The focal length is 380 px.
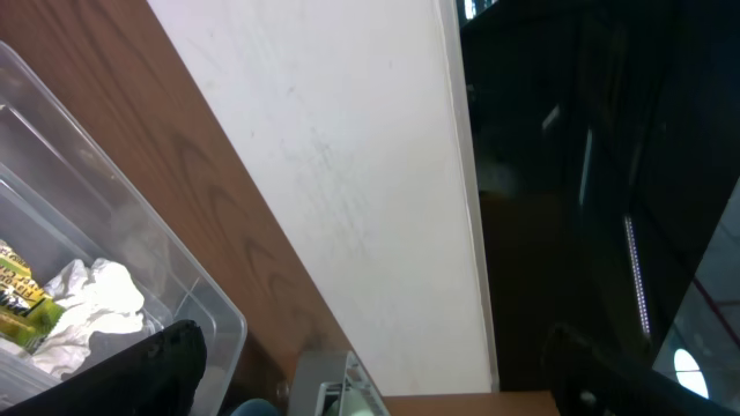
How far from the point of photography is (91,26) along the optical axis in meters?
0.40

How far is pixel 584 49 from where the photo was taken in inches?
20.15

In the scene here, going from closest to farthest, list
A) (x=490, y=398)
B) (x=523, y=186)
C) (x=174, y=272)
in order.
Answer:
(x=174, y=272) < (x=523, y=186) < (x=490, y=398)

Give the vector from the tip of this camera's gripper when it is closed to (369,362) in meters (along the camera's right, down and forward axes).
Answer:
(-0.008, 0.414, 1.003)

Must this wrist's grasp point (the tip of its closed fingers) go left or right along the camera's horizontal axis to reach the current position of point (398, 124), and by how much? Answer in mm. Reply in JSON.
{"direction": "right", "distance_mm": 41}

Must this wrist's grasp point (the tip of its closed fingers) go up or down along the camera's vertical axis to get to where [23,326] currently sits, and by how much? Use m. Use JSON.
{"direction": "down", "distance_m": 0.052}

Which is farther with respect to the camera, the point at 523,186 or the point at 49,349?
the point at 523,186

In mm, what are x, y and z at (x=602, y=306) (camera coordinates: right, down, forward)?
(546, 231, 882)

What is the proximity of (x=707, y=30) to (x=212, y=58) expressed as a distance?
67.2 centimetres

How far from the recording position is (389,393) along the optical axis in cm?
123.1

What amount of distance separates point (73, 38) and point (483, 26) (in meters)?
0.47

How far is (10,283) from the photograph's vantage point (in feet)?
0.89

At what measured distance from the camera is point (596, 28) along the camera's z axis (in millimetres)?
495

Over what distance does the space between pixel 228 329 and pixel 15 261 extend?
0.609 ft

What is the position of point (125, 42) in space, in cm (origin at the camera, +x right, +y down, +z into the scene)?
(-29.4, -19.9, 44.2)

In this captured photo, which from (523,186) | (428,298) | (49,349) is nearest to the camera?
(49,349)

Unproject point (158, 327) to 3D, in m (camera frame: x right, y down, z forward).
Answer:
(-0.237, 0.131, 0.414)

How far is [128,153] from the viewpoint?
426 mm

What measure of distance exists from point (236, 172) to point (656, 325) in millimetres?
1041

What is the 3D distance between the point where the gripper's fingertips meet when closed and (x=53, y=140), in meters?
0.33

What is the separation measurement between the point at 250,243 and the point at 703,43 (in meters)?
0.72

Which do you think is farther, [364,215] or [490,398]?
[490,398]

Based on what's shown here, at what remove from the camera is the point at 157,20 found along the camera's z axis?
0.50 metres

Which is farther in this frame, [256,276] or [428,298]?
[428,298]

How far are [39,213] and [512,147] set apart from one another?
23.65 inches

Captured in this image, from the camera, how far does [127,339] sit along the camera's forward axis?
0.37 meters

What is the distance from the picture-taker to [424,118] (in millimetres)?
579
